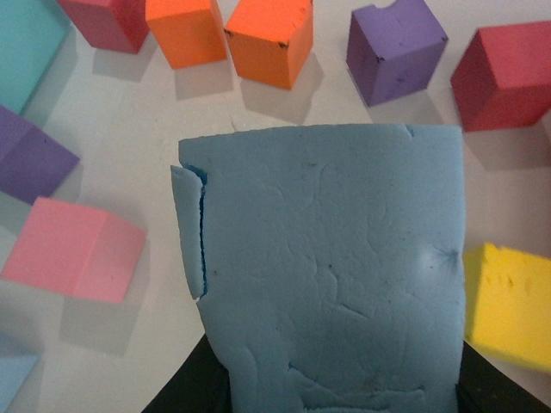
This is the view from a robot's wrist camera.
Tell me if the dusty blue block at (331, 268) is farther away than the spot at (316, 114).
no
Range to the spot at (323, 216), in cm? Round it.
Maybe 7 centimetres.
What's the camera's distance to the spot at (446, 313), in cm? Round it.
It's roughly 6 centimetres from the lens.
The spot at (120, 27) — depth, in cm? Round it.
Roughly 35 centimetres.
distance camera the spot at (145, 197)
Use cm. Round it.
I'd estimate 32 centimetres.
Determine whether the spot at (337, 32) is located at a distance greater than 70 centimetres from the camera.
no
